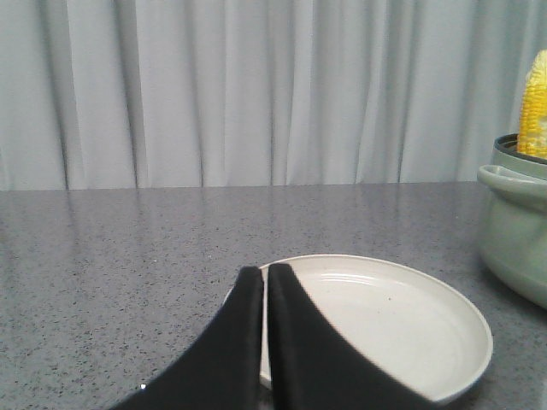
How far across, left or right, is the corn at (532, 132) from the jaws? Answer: Right by 24.9 cm
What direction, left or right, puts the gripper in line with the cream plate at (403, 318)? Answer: Right
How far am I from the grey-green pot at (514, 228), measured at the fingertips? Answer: 32.3 cm
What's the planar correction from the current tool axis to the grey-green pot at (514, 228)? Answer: Right by 21.6 cm; down by 9.5 cm
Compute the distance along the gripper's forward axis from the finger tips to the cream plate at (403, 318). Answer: 18.6 cm
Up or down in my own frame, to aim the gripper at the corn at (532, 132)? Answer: Down
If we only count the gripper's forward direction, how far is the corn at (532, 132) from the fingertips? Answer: 27.5 cm
